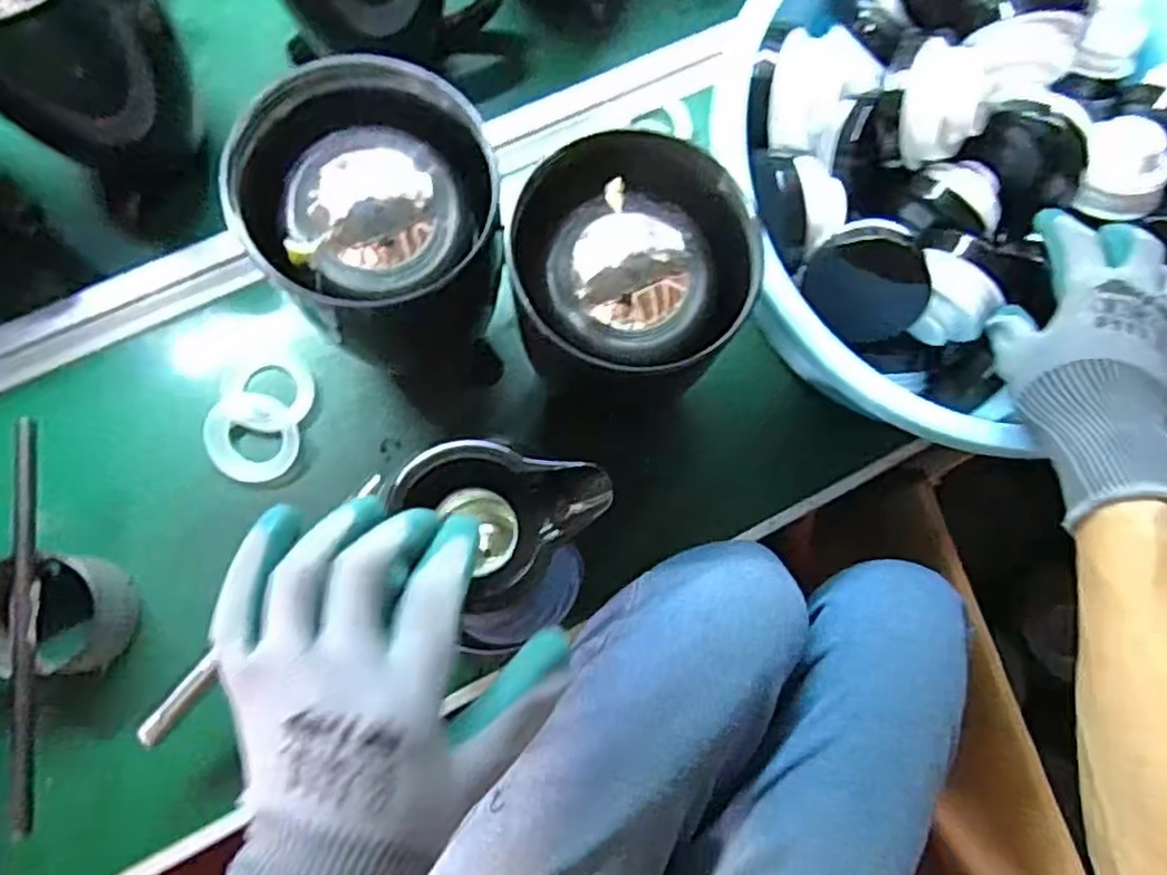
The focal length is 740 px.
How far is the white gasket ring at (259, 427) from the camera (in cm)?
51.0
